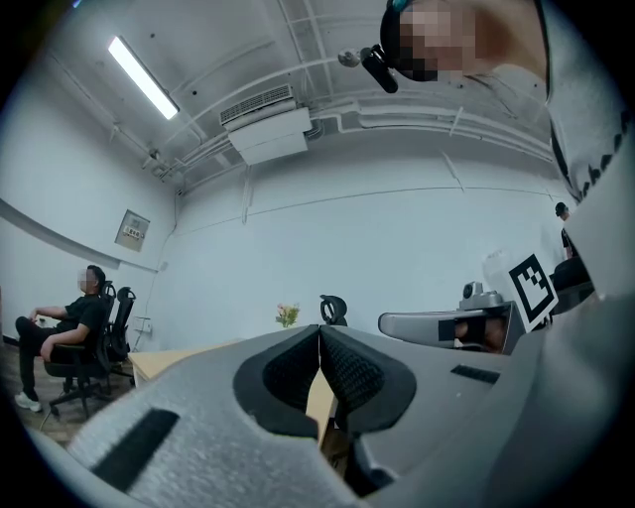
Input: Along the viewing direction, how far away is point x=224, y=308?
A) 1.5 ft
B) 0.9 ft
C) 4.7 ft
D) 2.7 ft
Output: C
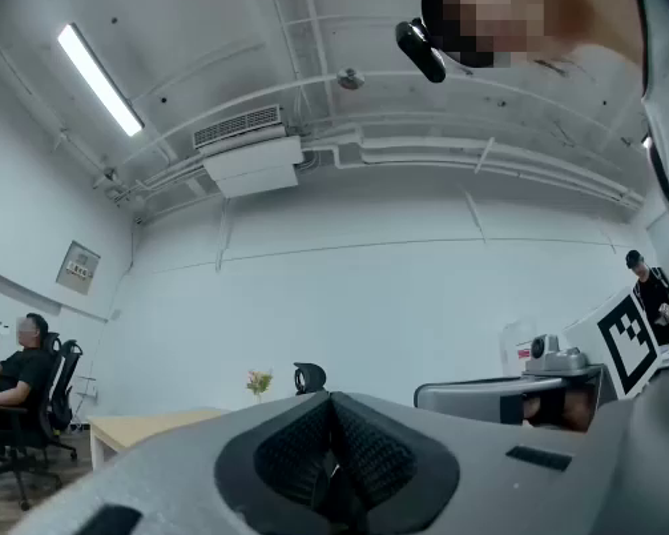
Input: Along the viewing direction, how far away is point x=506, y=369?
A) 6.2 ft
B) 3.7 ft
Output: B
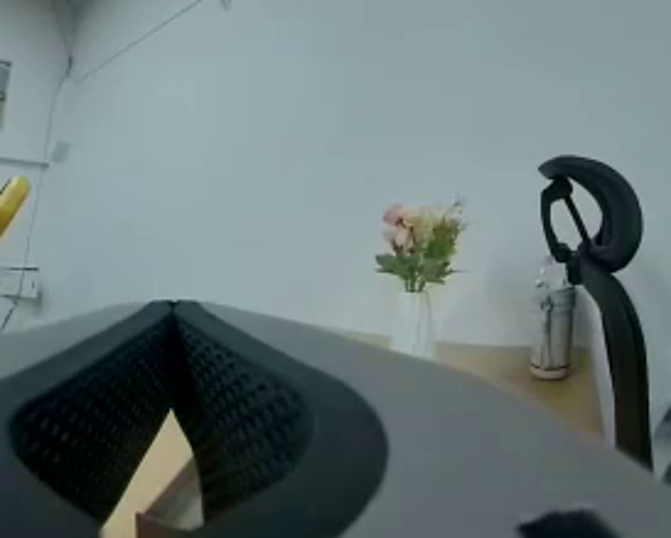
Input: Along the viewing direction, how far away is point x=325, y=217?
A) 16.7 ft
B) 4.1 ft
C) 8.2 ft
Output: B
